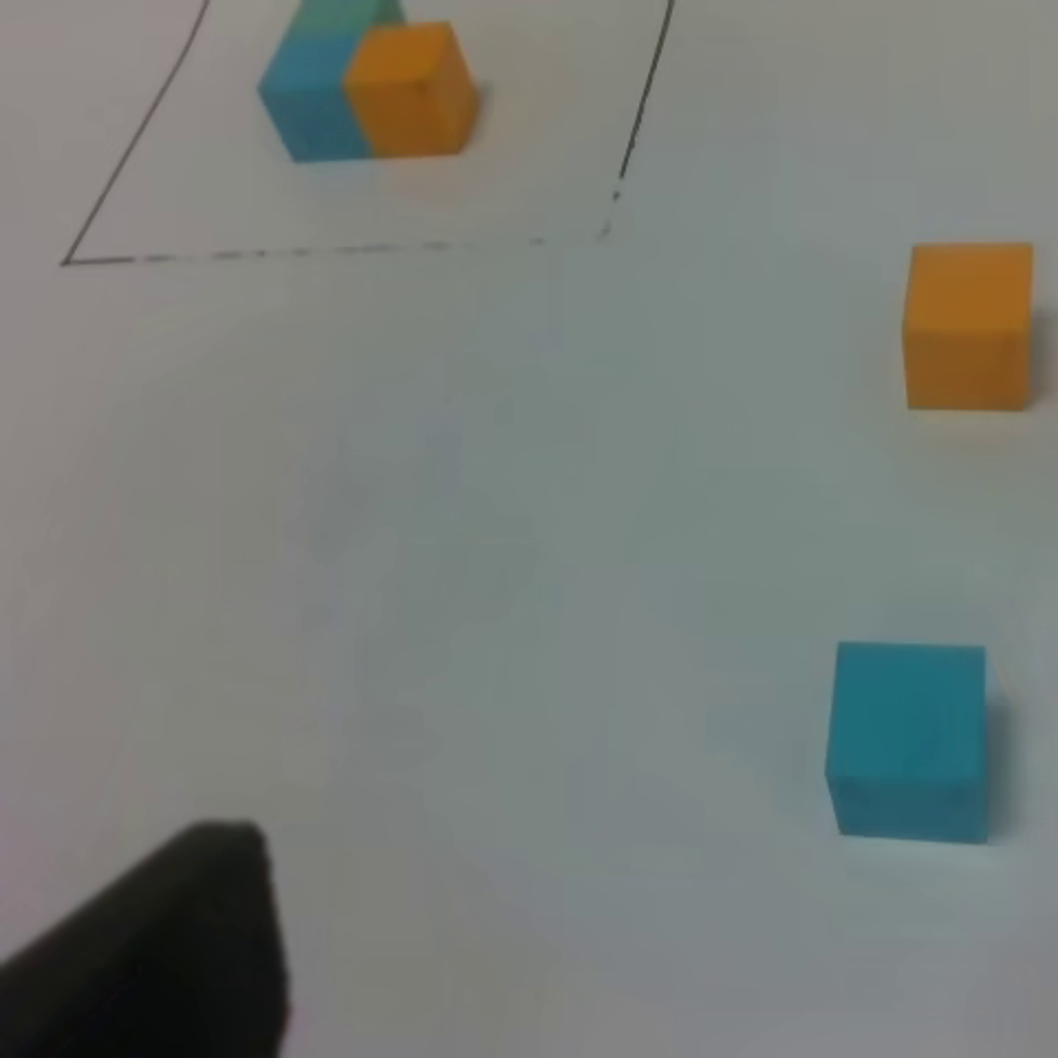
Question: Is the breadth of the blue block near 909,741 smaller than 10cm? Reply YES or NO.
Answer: YES

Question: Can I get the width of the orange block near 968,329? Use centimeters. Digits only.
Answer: 4.0

